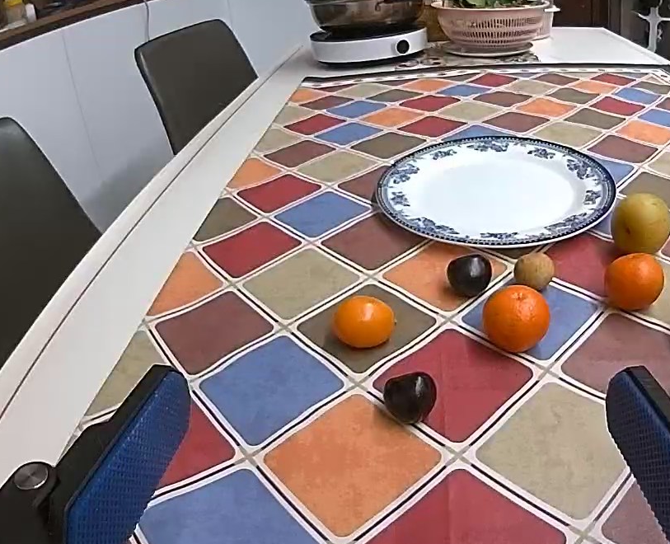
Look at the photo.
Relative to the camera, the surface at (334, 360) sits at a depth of 31 centimetres.
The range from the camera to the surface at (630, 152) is 48 centimetres.
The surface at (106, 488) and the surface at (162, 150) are 156 centimetres apart.
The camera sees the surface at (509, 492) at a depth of 21 centimetres.
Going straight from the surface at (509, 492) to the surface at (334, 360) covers 13 centimetres.
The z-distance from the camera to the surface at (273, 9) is 199 centimetres.
